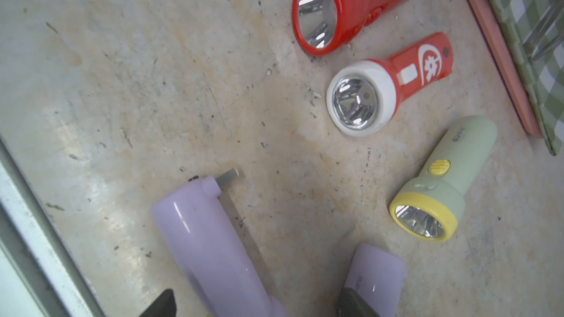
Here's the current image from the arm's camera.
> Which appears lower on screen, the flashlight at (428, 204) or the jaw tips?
the jaw tips
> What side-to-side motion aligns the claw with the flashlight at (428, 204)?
12.7 centimeters right
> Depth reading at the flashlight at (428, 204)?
16.1 centimeters
